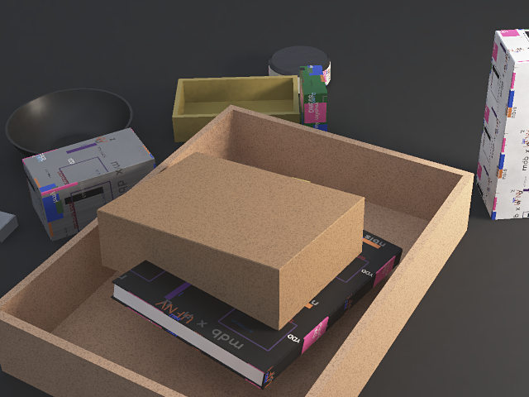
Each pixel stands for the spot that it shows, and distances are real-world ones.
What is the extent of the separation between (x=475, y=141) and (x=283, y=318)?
0.461m

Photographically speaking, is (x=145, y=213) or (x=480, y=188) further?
(x=480, y=188)

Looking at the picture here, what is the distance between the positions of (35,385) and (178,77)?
1.895 feet

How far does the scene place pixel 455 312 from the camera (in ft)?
2.858

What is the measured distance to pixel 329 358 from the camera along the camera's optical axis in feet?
2.704

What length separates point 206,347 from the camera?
750 millimetres

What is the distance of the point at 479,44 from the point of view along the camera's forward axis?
1.317 m

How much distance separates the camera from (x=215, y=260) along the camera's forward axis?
2.527 feet

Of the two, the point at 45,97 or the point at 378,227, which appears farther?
the point at 45,97

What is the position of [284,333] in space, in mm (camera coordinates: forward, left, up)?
(761, -17, -115)

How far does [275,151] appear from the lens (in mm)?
1047

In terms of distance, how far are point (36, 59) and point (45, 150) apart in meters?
0.262

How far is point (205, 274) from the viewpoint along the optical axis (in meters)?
0.784

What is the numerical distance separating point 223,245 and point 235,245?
0.011m

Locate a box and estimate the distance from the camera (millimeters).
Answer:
(84,179), 958 millimeters

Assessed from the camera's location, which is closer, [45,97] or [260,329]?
[260,329]

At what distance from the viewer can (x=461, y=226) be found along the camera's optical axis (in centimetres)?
94.6

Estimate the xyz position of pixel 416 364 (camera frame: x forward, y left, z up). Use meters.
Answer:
(0.819, -0.139, -0.152)
